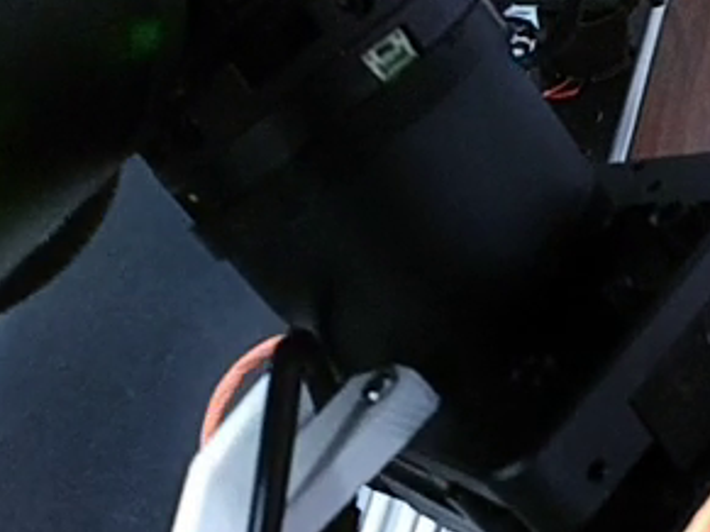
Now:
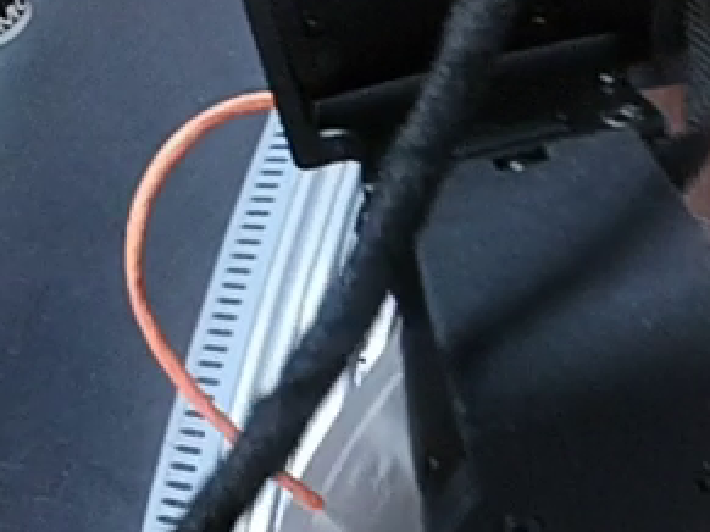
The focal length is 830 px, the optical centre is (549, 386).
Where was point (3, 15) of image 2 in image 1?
hidden
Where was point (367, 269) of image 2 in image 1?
moved
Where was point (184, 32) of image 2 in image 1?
hidden
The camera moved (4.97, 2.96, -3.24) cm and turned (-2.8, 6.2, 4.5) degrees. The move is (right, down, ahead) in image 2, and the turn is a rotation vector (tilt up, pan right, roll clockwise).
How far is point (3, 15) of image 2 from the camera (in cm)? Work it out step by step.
Match in image 1: hidden, so can't triangulate
Depth by eye ≈ 58.2 cm
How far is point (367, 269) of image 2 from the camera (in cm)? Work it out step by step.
Match in image 1: it moved, so can't triangulate
Depth by eye ≈ 11.7 cm
